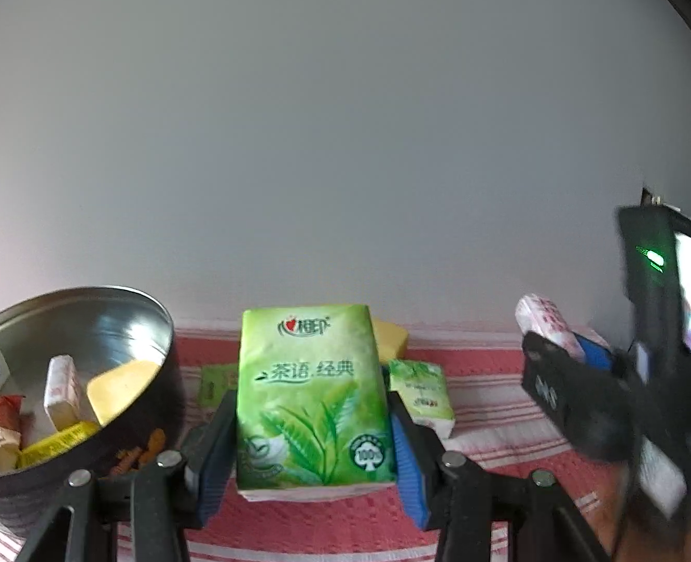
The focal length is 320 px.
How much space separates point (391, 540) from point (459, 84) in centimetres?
41.9

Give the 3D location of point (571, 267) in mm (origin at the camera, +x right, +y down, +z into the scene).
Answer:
(360, -33, 415)

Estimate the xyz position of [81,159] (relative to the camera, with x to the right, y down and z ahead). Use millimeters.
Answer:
(-295, -154, 254)

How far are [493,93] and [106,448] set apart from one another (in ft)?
1.543

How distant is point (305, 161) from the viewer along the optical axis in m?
0.311

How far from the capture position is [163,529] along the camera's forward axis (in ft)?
0.135

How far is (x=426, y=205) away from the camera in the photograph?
34.8 centimetres

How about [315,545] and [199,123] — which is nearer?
[315,545]

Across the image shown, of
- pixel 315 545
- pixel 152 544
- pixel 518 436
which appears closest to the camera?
pixel 152 544

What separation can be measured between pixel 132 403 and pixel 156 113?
28.8cm

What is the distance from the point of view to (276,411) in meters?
0.092

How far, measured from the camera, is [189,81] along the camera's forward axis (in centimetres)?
25.3

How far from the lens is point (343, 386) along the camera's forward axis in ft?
0.325

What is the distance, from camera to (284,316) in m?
0.113

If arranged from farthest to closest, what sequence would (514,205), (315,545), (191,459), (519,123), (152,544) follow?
1. (514,205)
2. (519,123)
3. (315,545)
4. (191,459)
5. (152,544)

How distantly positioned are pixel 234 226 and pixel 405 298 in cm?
21.9

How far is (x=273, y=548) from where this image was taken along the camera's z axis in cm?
13.1

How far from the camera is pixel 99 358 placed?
9.72 inches

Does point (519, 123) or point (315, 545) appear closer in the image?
point (315, 545)

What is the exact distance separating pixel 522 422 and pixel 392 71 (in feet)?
1.219

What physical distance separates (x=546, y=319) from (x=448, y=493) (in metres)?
0.159

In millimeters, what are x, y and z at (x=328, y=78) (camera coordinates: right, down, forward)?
(-12, -208, 279)

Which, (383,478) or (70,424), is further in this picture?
(70,424)
